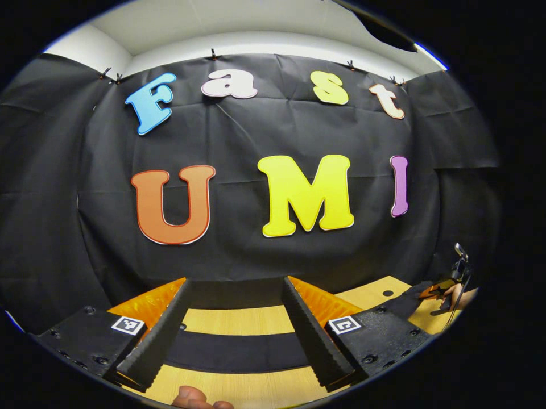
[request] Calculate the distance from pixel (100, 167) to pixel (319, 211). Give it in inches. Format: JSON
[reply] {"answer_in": 34.8}
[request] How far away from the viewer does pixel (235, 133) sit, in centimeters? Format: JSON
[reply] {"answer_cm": 59.2}
